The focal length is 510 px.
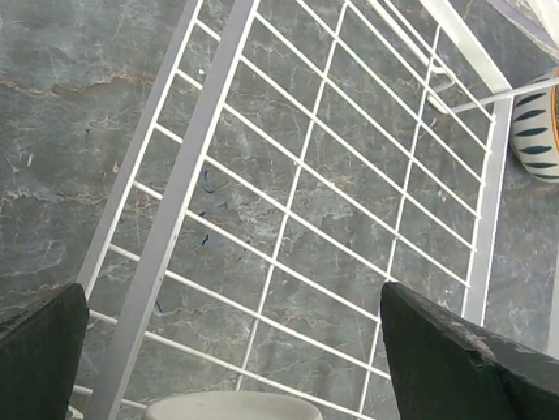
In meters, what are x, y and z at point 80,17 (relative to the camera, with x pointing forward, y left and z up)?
(0.233, 0.093, 0.090)

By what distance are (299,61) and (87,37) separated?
140 mm

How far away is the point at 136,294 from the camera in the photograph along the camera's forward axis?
0.133m

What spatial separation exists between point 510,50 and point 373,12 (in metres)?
0.225

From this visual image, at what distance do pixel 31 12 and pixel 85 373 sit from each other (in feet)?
0.531

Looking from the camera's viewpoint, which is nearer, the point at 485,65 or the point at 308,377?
the point at 308,377

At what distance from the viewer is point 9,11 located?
212 millimetres

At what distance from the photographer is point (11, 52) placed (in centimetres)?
21.0

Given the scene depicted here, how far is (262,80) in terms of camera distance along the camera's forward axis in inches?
12.06

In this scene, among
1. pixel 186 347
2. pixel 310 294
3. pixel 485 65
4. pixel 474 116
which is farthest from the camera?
pixel 474 116

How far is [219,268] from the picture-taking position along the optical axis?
0.892 feet

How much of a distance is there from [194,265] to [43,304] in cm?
14.2

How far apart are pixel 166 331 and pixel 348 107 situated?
0.200 meters

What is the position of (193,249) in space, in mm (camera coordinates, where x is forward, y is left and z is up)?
(262, 45, -21)

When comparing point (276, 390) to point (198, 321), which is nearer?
point (198, 321)

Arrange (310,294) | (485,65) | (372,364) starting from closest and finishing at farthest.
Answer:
1. (310,294)
2. (372,364)
3. (485,65)

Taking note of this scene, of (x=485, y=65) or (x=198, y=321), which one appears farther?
(x=485, y=65)

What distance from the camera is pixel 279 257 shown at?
0.990 ft

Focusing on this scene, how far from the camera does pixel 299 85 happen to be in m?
0.327

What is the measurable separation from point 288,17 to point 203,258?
16.5cm

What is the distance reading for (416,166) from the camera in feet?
1.331

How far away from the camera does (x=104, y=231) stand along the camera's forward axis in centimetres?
17.7

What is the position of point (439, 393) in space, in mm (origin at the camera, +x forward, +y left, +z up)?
(107, -33, -38)
